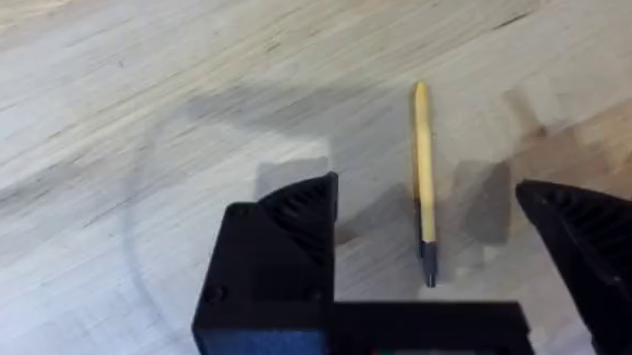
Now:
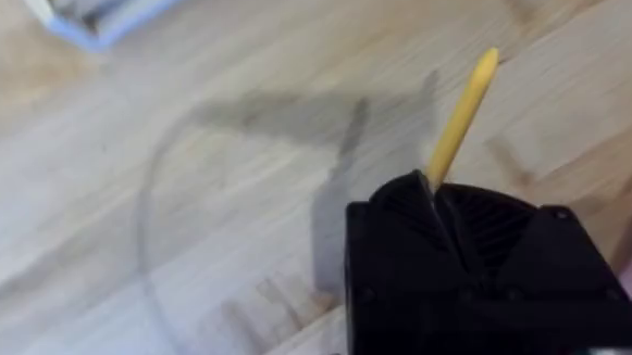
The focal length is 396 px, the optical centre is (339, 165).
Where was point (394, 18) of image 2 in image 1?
out of view
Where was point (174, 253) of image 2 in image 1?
[184, 176]
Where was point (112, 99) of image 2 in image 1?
[134, 14]
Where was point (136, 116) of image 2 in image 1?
[157, 34]
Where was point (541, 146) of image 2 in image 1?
[556, 101]
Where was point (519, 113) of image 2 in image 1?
[537, 67]
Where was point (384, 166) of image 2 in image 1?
[401, 107]
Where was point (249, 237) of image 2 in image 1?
[261, 166]
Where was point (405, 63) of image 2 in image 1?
[428, 7]
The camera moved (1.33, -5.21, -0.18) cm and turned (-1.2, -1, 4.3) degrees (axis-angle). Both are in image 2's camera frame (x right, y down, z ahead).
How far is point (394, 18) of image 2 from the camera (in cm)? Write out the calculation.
Match in image 1: out of view, so can't triangulate
Estimated depth ≈ 28.4 cm
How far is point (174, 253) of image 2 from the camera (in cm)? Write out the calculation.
Match in image 1: (184, 176)
Lens distortion: small
Corrected for the turn = (184, 176) rotated by (1.2, 1, -4.3) degrees = (193, 179)
Disparity in y = 179 - 253 = -74 px
Pixels from centre = 179 - 165 = 14 px
Depth = (focal length × move down - pixels from centre × move ahead) / disparity = (396 × (-5.21) - 14 × (-0.18)) / (-74) = (-2063.16 - (-2.52)) / (-74) = -2060.64 / (-74) = 27.8 cm
